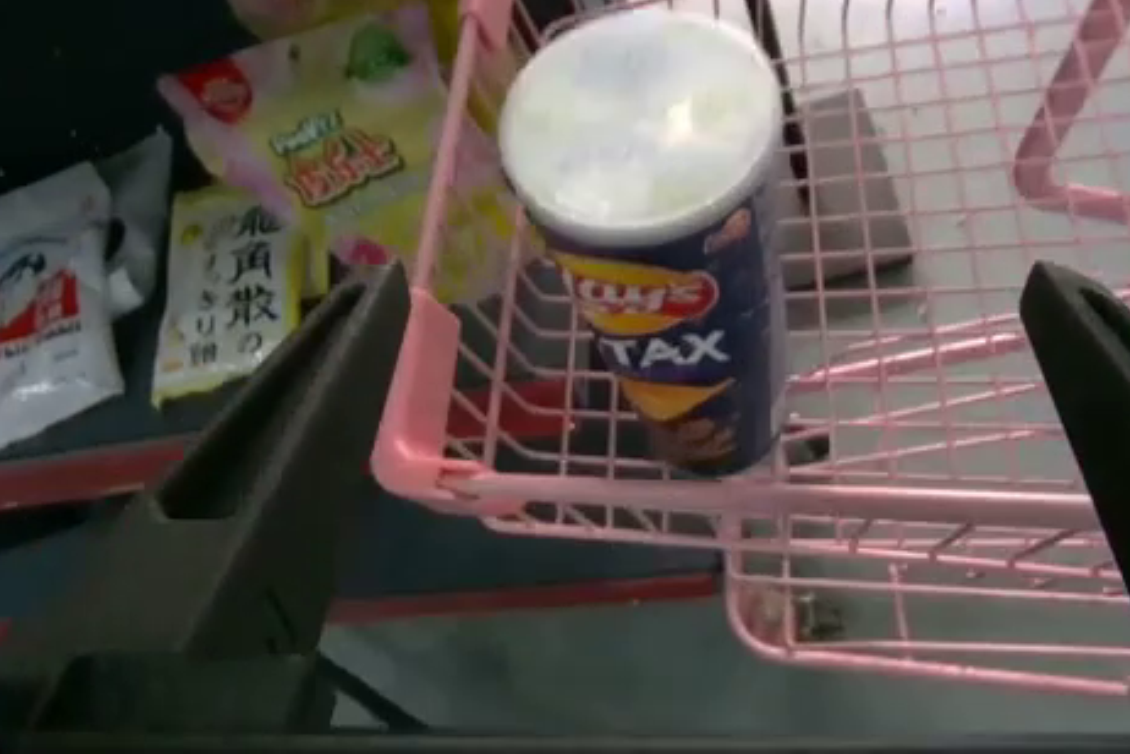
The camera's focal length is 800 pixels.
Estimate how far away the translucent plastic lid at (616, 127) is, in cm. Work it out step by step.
Actual span ≈ 6.7 cm
Endpoints: (500, 127), (779, 127)
Span in pixels = 779 − 500 = 279 px
Distance = focal length × actual span ÷ span in pixels = 800 × 6.7 ÷ 279 = 19.2 cm
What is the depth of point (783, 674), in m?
0.858
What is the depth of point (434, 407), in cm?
28.1
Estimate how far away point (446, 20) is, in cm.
48.6
